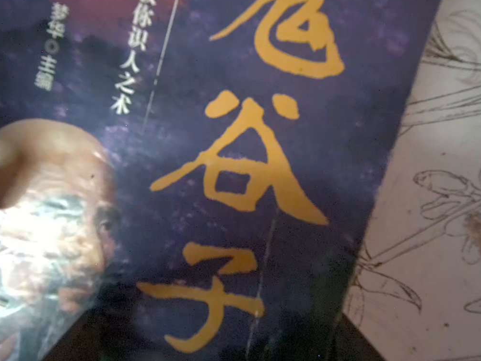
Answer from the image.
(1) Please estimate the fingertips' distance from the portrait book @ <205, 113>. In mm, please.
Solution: Estimated at 59 mm.
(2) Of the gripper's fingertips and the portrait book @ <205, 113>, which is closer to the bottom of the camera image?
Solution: The gripper's fingertips are nearer the bottom of the camera image than the portrait book @ <205, 113>.
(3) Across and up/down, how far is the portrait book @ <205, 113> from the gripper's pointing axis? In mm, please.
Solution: The gripper should go 2 mm left and 57 mm up.
